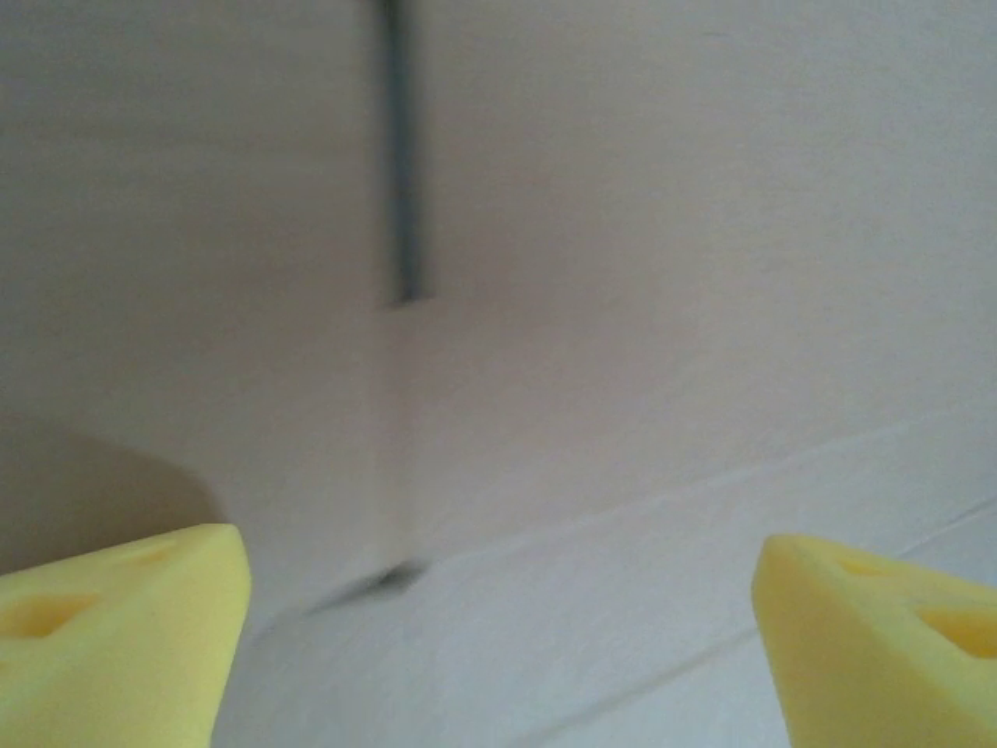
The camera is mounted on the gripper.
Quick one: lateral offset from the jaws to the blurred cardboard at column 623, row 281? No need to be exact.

Right: 3 cm.

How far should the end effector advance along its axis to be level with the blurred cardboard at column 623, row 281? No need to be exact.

10 cm.

